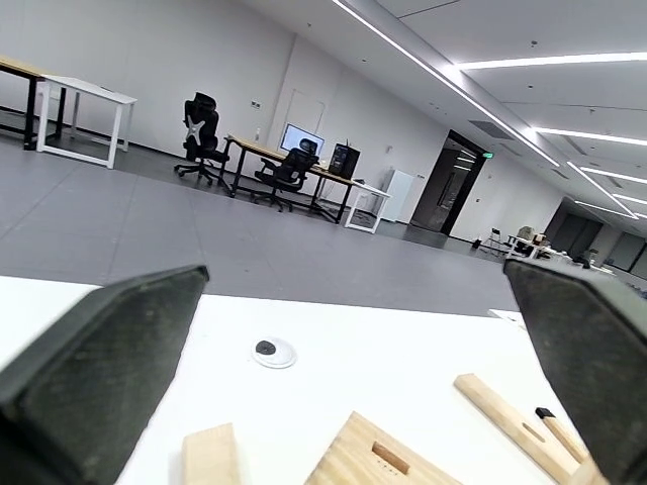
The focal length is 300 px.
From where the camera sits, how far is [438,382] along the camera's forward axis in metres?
0.488

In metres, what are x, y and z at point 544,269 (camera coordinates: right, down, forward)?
(0.050, 0.003, 0.076)

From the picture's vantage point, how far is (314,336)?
1.549 ft

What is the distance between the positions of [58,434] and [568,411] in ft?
0.314

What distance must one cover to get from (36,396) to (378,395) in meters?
0.407

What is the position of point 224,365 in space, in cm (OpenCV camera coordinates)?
(-13.4, 12.3, 35.0)

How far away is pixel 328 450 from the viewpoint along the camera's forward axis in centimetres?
26.9

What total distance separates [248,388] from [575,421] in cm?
32.5

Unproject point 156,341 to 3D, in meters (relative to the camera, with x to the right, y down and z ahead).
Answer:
(-0.042, 0.019, 0.069)

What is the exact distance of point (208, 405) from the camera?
0.960 ft

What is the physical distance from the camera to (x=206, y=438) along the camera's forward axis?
258mm

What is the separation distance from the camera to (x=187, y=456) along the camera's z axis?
240 mm

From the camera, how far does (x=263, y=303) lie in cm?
49.9

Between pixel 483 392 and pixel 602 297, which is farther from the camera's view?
pixel 483 392

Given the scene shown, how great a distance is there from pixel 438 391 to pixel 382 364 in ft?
0.296

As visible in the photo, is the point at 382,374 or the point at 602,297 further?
the point at 382,374

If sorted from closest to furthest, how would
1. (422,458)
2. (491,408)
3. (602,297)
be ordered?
(602,297) → (422,458) → (491,408)

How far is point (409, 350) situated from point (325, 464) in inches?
12.78

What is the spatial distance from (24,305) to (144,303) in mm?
383

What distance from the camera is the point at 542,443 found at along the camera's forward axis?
1.263 feet

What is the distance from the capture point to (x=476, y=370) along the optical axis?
0.573 m

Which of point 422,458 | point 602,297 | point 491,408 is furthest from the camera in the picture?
point 491,408
